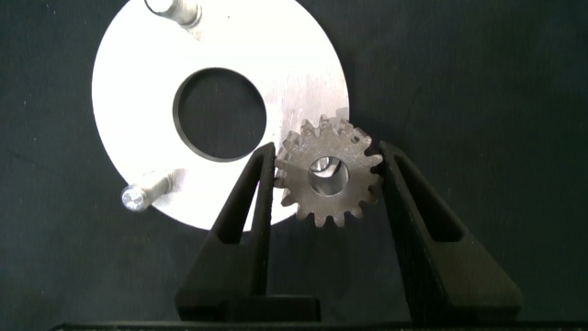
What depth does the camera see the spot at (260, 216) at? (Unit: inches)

The spot at (260, 216) has a depth from the camera of 3.3 inches.

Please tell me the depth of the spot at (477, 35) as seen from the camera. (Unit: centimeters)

The depth of the spot at (477, 35) is 15.1 centimeters.

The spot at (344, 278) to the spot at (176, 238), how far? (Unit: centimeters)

The spot at (176, 238) lies at a distance from the spot at (344, 278) of about 11.2 centimeters.

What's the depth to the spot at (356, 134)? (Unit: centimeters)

The spot at (356, 134) has a depth from the camera of 10.8 centimeters.

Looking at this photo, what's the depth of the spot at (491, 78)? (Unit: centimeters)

The spot at (491, 78) lies at roughly 15.6 centimeters from the camera.

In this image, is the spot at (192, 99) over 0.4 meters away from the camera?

no

